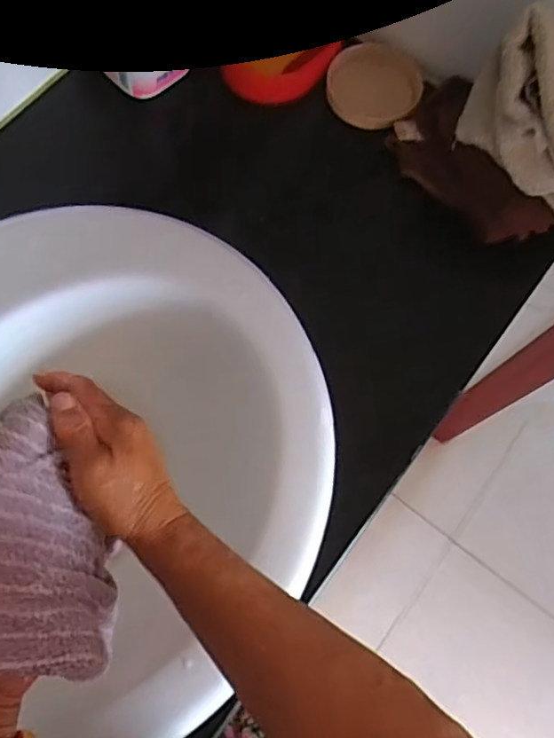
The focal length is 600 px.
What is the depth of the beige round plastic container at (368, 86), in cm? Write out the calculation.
Opposite edges: (325, 86), (424, 86)
Real size ~ 10.5 cm
Apparent size = 424 - 325 = 99 px
Distance = focal length * real size / apparent size = 600 * 10.5 / 99 = 63.6 cm
